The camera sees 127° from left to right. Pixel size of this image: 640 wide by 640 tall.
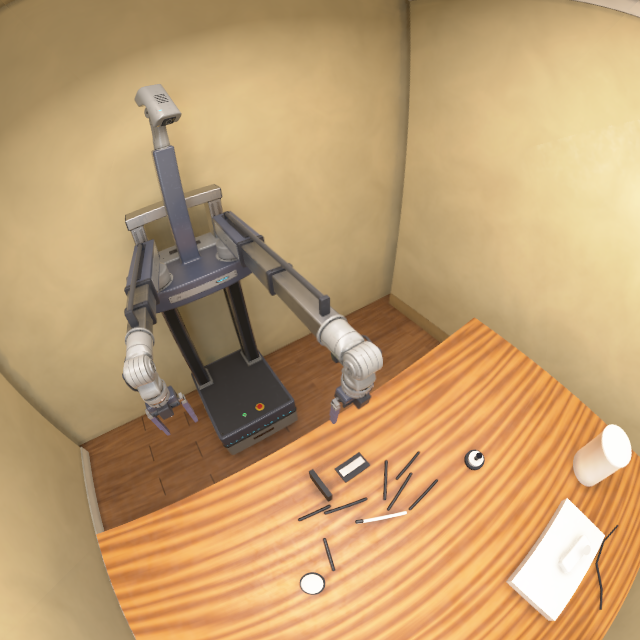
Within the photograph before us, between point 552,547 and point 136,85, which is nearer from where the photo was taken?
point 552,547

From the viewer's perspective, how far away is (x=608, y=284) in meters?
0.923

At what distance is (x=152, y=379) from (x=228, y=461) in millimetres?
1262

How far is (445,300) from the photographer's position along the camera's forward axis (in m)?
2.008

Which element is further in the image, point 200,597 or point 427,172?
point 427,172

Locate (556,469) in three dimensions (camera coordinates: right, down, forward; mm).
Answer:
(878, 555, 717)

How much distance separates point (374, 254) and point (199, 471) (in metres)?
2.018

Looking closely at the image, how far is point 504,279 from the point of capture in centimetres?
150.6

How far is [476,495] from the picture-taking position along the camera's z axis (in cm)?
72.0

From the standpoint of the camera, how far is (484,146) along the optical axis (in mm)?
1225

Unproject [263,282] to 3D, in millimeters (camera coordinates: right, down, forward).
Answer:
(-157, -104, 790)

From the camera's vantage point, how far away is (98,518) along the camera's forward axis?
44.12 inches

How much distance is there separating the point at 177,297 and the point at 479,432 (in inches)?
47.92

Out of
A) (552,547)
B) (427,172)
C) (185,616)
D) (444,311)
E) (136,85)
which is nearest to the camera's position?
(185,616)

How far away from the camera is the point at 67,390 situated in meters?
1.283

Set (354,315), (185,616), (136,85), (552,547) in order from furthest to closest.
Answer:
(354,315) → (136,85) → (552,547) → (185,616)

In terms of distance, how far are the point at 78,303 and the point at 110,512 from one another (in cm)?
130.1

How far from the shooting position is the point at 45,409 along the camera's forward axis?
1215 mm

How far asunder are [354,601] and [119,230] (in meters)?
1.686

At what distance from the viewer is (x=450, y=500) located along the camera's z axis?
72.4 centimetres

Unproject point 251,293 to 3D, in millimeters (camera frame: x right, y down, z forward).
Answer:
(-433, -167, 1789)

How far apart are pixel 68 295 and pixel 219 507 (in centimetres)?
123.6

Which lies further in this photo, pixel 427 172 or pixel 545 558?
pixel 427 172
